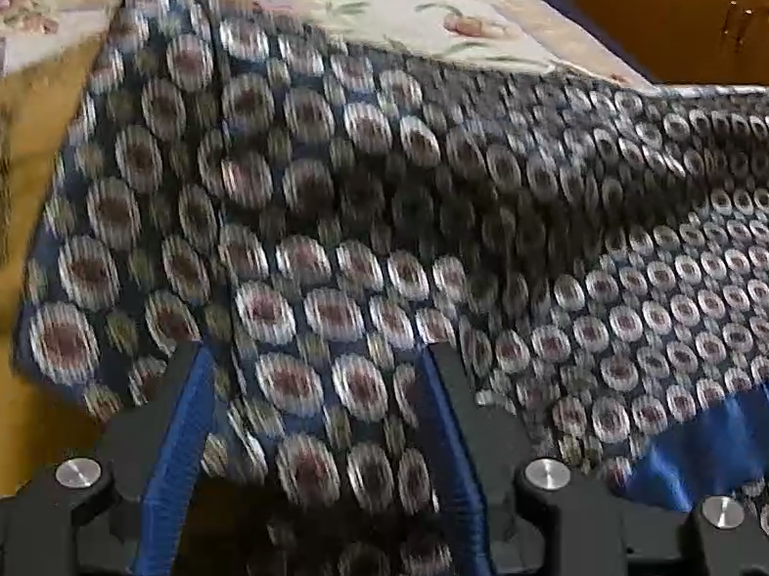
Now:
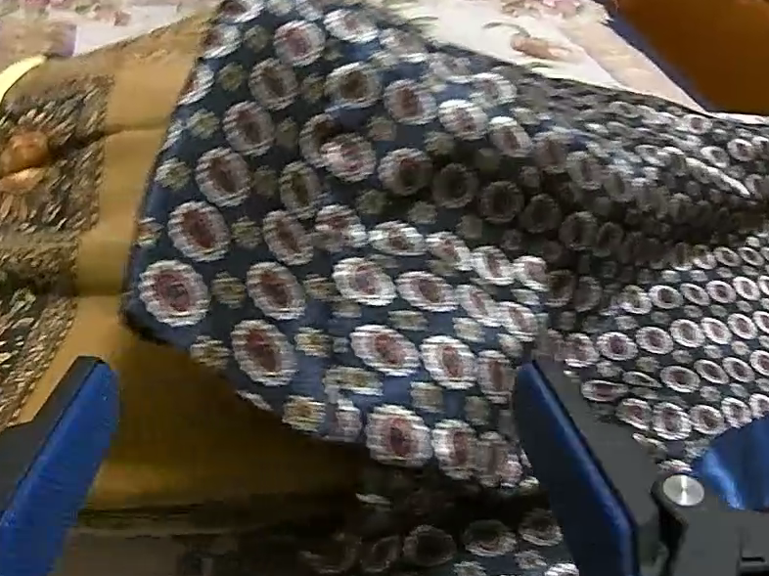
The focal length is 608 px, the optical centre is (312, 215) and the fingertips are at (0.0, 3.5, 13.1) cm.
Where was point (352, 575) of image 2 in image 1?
out of view
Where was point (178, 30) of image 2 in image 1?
[85, 49]
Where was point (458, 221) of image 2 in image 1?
[368, 233]
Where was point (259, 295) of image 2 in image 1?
[159, 335]
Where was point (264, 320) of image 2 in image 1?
[163, 362]
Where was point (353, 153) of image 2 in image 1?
[251, 174]
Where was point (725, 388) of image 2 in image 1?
[668, 379]
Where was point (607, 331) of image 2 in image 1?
[540, 329]
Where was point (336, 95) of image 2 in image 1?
[231, 115]
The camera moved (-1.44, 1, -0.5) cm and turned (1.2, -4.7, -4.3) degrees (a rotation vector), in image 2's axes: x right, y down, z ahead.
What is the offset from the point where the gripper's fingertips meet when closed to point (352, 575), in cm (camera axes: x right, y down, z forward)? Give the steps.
In image 1: out of view, so can't triangulate
Depth by eye: about 14.6 cm
Right of the camera: about 1.1 cm
Down from the camera: about 9.9 cm
From the fingertips = (right, down, depth) - fingertips = (1.1, 9.9, 14.6) - (0.0, 3.5, 13.1) = (1.1, 6.4, 1.5) cm
If I closed now, would that point be between the fingertips? no
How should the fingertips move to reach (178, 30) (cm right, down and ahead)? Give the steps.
In image 1: (85, 49)
Lens distortion: too large to triangulate
Depth by eye: about 28.8 cm
Right of the camera: about -6.7 cm
Down from the camera: about -9.2 cm
From the fingertips = (right, down, depth) - fingertips = (-6.7, -9.2, 28.8) - (0.0, 3.5, 13.1) = (-6.7, -12.7, 15.7) cm
If I closed now, would that point be between the fingertips? no
